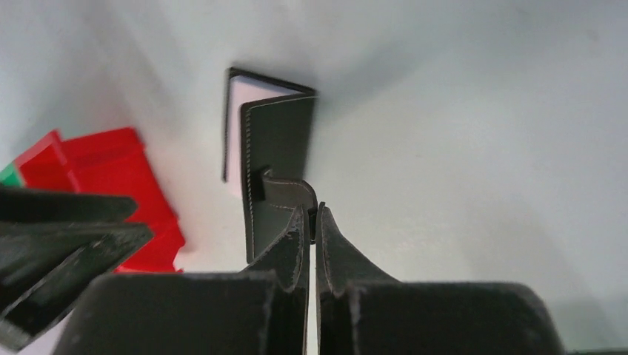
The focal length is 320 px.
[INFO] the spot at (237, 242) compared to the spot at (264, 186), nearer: The spot at (264, 186)
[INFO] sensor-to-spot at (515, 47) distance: 17 centimeters
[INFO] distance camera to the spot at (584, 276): 19 centimeters
